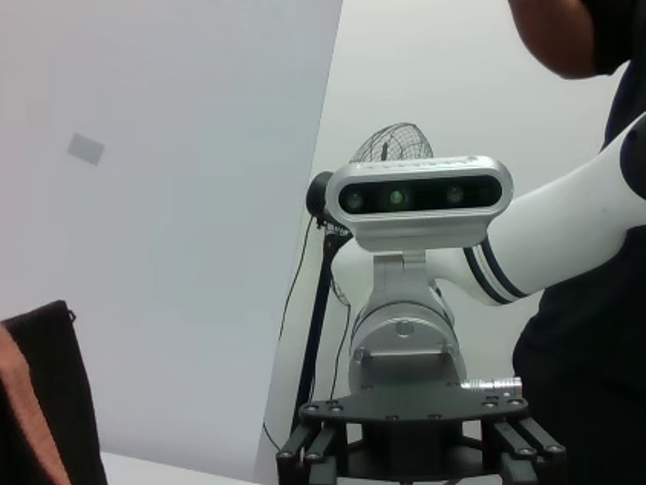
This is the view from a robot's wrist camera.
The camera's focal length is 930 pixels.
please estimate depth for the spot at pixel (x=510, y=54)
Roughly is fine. 2.16 meters
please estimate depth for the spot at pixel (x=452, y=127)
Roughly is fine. 2.17 meters
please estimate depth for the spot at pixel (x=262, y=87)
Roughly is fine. 0.81 meters
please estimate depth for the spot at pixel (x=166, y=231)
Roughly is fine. 0.82 meters
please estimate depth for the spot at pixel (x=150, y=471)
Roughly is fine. 0.80 meters
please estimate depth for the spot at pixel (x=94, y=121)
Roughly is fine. 0.81 meters
